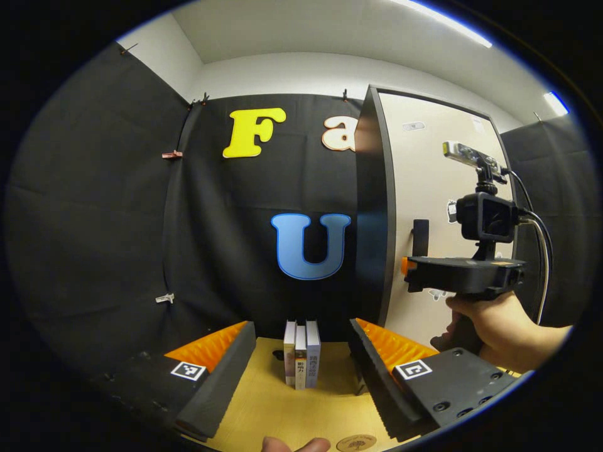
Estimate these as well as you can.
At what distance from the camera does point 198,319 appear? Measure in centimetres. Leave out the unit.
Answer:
78
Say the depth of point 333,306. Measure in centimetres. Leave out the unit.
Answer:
79
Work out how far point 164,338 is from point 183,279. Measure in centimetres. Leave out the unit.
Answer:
34
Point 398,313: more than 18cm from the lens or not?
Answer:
yes
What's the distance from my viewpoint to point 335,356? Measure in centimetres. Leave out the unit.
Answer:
65
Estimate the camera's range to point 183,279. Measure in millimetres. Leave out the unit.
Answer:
763
